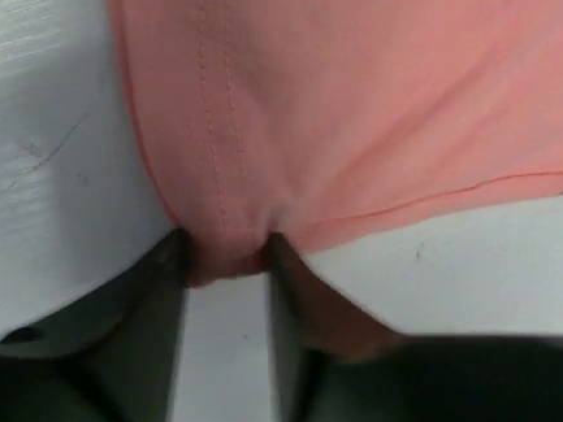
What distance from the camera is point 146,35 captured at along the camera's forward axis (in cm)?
11.6

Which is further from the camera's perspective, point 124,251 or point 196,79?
point 124,251

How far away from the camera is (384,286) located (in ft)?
0.604

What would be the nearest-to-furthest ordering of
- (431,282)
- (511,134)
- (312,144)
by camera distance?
(312,144) → (511,134) → (431,282)

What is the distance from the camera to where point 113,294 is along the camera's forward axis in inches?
3.70

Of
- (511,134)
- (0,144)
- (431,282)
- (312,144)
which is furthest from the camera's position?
(431,282)

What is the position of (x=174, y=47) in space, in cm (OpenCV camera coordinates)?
(-2.6, -4.0, 12.0)

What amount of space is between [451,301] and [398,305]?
23 millimetres

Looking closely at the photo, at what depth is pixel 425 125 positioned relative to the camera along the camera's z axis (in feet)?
0.495

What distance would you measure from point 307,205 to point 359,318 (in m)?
0.068

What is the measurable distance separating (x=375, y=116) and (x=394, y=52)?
0.058ft

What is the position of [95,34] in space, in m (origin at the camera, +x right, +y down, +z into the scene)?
(-0.043, -0.041, 0.114)

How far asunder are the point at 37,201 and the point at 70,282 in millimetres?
28

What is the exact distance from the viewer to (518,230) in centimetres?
19.1

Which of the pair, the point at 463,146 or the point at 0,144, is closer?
the point at 0,144

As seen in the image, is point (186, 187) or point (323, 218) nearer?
point (186, 187)

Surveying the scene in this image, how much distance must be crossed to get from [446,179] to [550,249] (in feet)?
0.219

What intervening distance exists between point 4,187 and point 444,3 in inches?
4.87

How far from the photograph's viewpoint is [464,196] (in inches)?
6.86

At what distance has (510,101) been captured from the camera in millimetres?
157

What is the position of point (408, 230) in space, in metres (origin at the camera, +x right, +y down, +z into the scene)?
(0.042, 0.006, 0.175)

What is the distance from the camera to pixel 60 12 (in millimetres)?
109

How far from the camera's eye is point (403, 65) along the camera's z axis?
13.8 cm
